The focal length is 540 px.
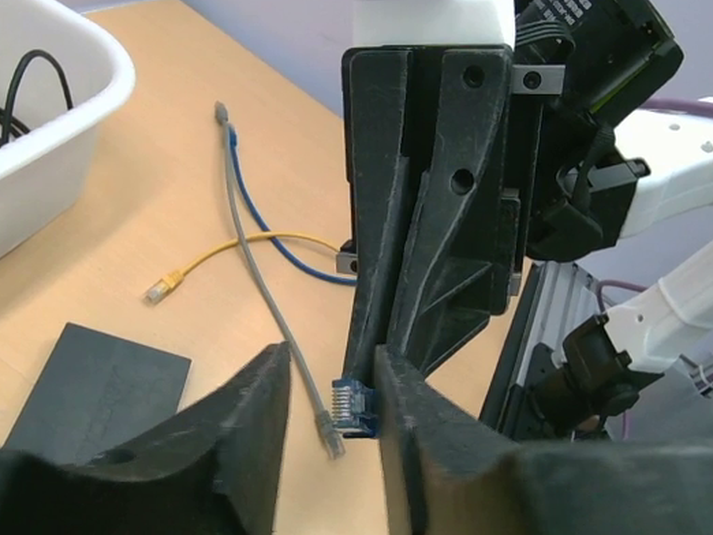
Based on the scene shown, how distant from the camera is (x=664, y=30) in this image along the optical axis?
0.230 meters

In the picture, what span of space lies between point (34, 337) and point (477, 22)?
1.292 feet

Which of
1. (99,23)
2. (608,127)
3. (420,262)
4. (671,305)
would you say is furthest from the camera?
(99,23)

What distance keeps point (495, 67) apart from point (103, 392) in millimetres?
348

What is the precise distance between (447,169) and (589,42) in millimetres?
110

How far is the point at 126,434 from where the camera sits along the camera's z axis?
373 mm

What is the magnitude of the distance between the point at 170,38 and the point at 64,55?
322 millimetres

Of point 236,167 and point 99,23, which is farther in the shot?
point 99,23

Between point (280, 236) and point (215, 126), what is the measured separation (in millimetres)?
189

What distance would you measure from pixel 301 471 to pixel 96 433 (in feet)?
0.541

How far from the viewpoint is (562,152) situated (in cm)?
28.0

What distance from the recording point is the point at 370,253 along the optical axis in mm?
178

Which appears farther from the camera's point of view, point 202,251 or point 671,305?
point 202,251

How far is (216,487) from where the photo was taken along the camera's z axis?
0.240ft

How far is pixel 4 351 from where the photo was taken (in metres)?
0.394

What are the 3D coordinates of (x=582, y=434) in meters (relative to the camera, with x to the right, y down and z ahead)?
(0.261, 0.193, 0.608)

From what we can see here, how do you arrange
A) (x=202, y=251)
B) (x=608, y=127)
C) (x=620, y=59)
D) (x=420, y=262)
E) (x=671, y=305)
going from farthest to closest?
1. (x=202, y=251)
2. (x=671, y=305)
3. (x=608, y=127)
4. (x=620, y=59)
5. (x=420, y=262)

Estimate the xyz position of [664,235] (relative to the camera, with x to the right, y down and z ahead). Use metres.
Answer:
(0.440, -0.046, 0.765)

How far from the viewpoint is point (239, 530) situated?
0.086m

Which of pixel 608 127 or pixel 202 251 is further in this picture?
pixel 202 251

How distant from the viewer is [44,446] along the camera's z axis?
34.4 centimetres

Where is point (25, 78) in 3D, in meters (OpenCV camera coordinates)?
(-0.311, -0.177, 0.503)

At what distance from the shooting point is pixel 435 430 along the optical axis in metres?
0.083
